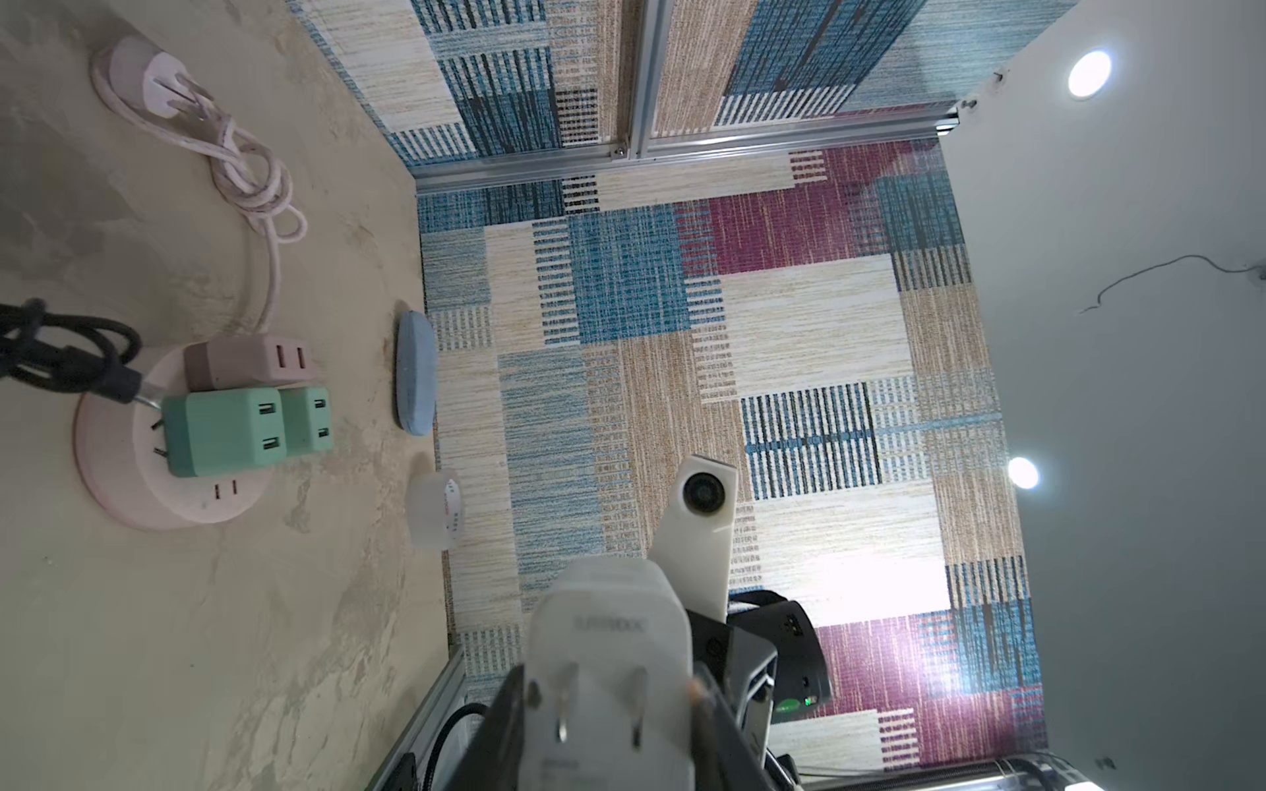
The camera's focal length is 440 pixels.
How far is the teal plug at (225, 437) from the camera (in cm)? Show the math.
Physical span ≈ 4.1 cm
Edge pixels: (220, 390), (229, 472)
Apparent span = √((229 - 220)² + (472 - 390)²) = 82 px
Distance = focal length · physical span / apparent span = 440 · 4.1 / 82 = 22.0 cm
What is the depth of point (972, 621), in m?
0.718
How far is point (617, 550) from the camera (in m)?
0.725
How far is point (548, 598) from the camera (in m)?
0.088
